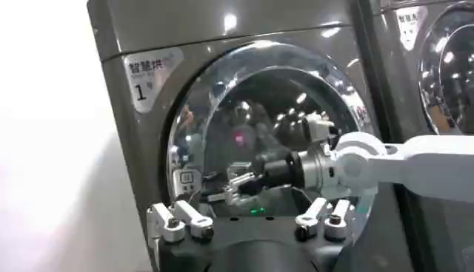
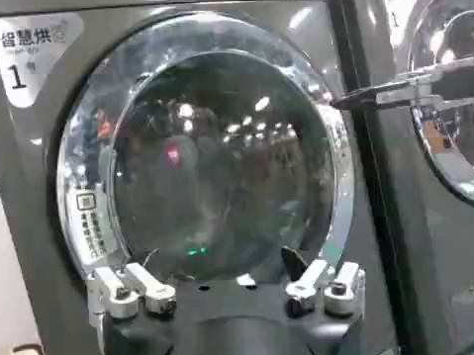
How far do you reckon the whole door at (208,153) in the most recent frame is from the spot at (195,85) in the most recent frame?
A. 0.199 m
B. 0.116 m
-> B
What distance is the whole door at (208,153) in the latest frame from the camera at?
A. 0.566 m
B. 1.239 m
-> A
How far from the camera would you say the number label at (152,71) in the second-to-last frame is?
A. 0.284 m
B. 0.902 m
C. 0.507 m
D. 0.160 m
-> C
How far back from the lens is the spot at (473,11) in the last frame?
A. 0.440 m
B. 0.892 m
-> B
